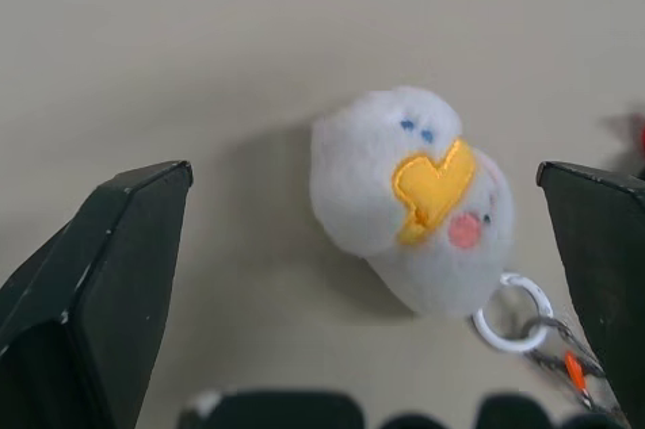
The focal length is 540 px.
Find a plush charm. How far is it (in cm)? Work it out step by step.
Pixel: (409, 199)
Opposite edges: (342, 110), (488, 298)
Apparent size = √((488 − 342)² + (298 − 110)²) = 238 px
Real size ≈ 6.5 cm
Distance from the camera = focal length × real size ÷ apparent size = 540 × 6.5 ÷ 238 = 14.7 cm
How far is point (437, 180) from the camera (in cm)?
13.8
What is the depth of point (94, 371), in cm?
6.2
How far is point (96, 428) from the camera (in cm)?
6.5
